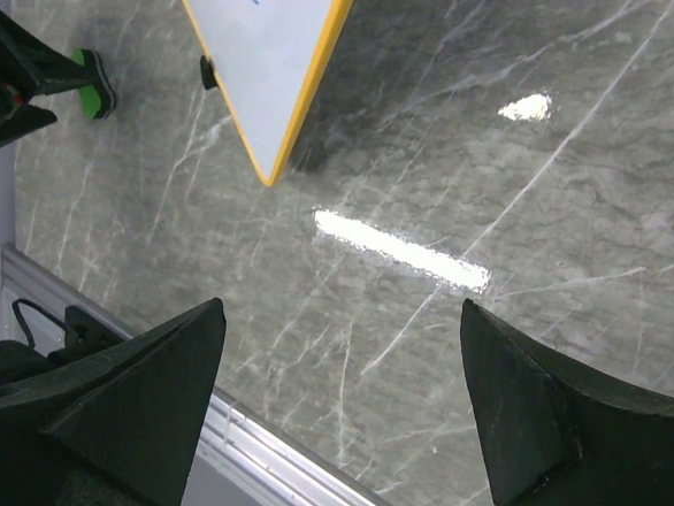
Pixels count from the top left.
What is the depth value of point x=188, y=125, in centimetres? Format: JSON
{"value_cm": 45.3}
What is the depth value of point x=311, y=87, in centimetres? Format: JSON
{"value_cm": 22.8}
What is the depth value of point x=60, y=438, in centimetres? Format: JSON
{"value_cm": 7.0}
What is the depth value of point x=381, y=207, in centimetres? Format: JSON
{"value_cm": 35.1}
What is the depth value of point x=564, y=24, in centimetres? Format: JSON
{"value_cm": 26.4}
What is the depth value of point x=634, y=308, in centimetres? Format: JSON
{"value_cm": 26.7}
